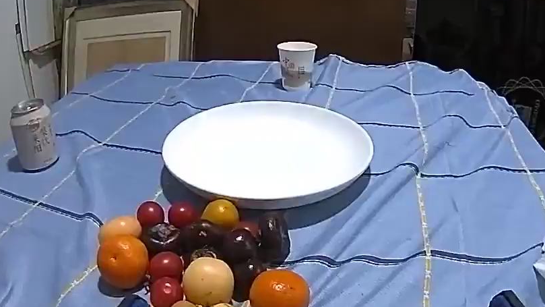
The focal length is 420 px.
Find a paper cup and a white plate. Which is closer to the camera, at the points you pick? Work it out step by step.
Paper cup: pixel (295, 56), depth ≈ 73.7 cm
White plate: pixel (254, 154), depth ≈ 53.6 cm
Comparison: 53.6 < 73.7
Answer: white plate
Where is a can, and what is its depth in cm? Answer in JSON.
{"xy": [29, 117], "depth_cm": 45.8}
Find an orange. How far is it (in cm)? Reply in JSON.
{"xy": [123, 254], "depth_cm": 31.7}
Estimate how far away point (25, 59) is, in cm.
138.5
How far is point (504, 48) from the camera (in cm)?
143.7
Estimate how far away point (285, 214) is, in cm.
43.9
